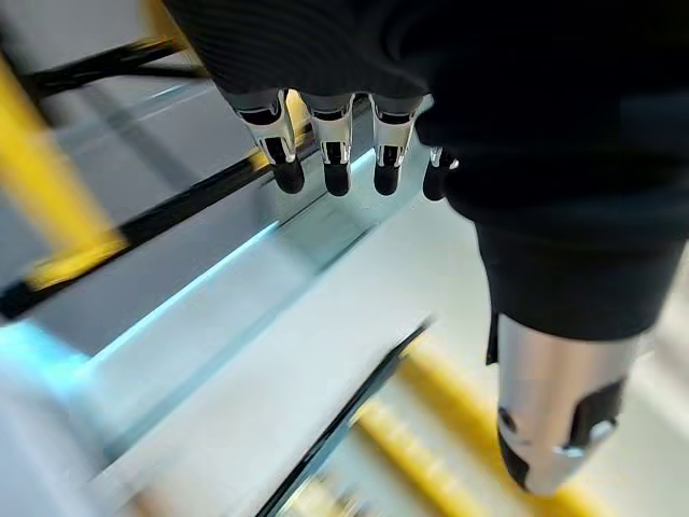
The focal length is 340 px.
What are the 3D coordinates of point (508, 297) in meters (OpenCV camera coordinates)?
(0.037, 0.005, 0.080)

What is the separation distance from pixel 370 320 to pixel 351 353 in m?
0.182

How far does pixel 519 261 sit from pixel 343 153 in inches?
4.96

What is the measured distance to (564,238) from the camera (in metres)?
0.061

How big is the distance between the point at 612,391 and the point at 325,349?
136.3cm

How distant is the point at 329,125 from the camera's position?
0.155 meters

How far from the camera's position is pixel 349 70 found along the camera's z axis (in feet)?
0.256

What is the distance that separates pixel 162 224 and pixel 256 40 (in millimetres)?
601

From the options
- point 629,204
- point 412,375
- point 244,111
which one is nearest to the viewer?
point 629,204

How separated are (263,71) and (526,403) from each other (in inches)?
4.36

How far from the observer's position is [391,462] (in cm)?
122.6

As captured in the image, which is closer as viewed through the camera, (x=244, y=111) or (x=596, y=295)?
(x=596, y=295)

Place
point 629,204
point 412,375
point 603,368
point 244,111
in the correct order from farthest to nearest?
point 412,375 → point 244,111 → point 603,368 → point 629,204

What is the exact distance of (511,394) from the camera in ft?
0.311

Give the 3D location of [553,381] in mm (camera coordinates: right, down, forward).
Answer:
(50, 26, 84)

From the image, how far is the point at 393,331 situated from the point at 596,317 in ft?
4.731

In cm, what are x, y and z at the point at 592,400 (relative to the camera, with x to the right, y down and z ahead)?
(6.0, 3.1, 8.5)

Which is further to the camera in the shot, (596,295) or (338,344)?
(338,344)

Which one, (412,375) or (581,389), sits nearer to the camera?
(581,389)

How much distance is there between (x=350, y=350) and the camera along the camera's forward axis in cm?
141.6

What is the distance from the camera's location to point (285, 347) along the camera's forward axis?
1.391 meters

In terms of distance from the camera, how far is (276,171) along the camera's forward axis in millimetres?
177

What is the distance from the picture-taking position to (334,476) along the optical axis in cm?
117.5
